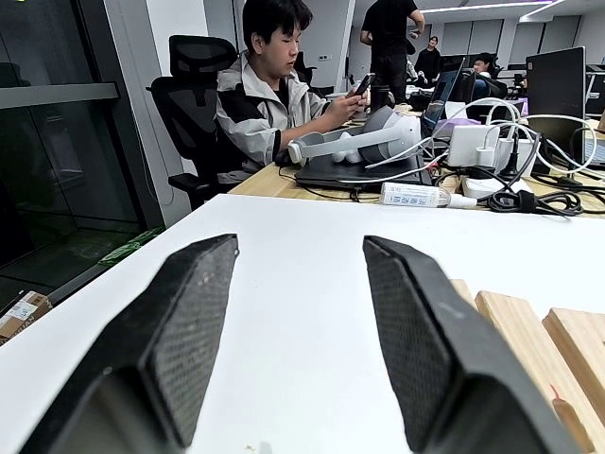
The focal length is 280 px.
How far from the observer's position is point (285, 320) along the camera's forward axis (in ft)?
0.82

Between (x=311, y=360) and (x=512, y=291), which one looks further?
(x=512, y=291)

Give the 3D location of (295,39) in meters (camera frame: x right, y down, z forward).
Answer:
(-0.019, -0.648, 0.952)

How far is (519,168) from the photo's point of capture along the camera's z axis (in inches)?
19.51

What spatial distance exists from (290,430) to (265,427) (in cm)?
1.6

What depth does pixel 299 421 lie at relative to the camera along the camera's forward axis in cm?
17.6

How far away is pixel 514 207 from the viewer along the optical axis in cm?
42.5

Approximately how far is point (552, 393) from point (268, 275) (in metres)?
0.23

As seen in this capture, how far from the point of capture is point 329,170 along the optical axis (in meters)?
0.60

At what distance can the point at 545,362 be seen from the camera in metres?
0.18

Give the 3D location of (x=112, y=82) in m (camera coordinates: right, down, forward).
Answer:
(-0.850, -0.684, 1.287)

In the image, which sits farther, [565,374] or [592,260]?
[592,260]

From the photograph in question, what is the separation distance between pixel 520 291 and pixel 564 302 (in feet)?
0.11

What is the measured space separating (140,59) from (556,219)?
1509 mm

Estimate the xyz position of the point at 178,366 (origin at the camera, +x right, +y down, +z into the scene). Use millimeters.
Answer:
(-25, 27, 59)

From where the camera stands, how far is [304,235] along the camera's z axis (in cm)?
38.9

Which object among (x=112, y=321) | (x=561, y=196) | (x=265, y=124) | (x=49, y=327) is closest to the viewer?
(x=112, y=321)

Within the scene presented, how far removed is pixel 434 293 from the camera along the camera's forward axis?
0.06 meters

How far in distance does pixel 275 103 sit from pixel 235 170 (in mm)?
283

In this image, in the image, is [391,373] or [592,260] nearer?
[391,373]

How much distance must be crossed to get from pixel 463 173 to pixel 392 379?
553mm

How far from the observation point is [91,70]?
1271 mm

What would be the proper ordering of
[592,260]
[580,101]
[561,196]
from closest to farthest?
[592,260], [561,196], [580,101]
